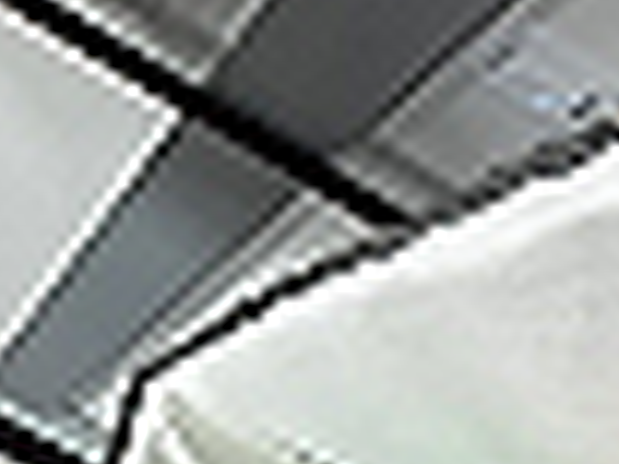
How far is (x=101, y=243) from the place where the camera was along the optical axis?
3.792 feet

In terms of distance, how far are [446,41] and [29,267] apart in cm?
75.2

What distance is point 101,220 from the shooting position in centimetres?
113.5

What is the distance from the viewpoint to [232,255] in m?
1.092

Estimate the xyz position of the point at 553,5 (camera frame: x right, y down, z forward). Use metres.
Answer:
(0.164, -0.153, 0.745)

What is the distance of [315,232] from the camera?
106.0 centimetres

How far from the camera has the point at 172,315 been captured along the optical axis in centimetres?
127.7

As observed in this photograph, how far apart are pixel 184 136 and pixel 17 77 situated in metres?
0.192

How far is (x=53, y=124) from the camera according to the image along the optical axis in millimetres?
1050

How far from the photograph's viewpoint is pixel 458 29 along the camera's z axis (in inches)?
28.71

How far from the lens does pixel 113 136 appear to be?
3.393 ft

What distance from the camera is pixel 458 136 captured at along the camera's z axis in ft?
2.897

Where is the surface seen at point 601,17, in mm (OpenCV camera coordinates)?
(193, -143, 738)

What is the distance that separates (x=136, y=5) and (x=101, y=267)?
15.64 inches

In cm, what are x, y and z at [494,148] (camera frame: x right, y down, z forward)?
(14.7, -6.6, 87.3)
